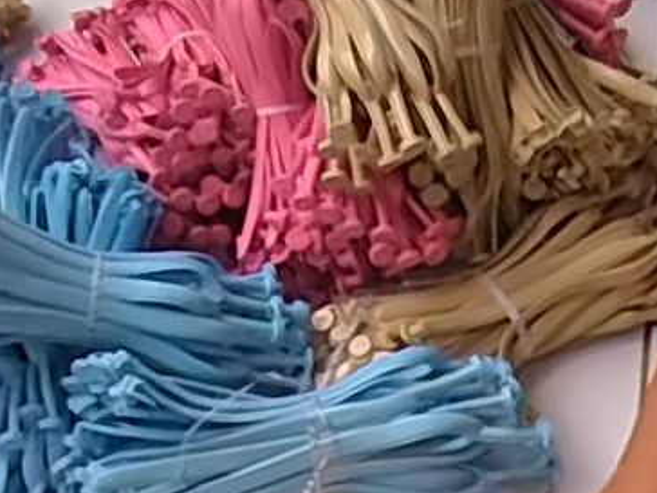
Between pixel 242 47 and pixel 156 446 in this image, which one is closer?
pixel 156 446

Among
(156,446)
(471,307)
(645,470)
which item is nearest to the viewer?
(645,470)

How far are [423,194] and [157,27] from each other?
0.730 feet

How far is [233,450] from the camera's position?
481mm

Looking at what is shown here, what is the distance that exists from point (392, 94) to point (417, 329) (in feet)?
0.39

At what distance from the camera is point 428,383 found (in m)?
0.49

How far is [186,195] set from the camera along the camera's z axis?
1.893 feet

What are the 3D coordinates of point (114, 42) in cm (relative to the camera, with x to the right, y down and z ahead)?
(-13.9, -13.3, 68.0)

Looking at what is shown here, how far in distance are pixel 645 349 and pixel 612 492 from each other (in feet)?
0.59

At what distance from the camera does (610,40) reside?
596 mm

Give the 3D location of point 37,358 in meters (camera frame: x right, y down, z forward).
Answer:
(-0.140, 0.054, 0.506)

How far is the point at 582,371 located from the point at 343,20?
0.22 metres

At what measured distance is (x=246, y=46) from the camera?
595 mm

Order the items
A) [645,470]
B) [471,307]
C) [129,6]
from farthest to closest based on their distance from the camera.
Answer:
[129,6] > [471,307] > [645,470]

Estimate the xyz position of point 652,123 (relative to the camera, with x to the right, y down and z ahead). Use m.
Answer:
(0.185, -0.070, 0.602)

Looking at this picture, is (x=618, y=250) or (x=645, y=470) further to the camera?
(x=618, y=250)

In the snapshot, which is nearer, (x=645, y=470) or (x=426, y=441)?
(x=645, y=470)

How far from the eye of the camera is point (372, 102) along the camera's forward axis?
1.663 feet

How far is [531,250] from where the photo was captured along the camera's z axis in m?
0.56

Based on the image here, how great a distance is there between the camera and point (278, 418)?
487 millimetres

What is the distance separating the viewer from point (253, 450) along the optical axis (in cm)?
48.1

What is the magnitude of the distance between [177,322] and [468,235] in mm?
166

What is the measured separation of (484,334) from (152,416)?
176 millimetres
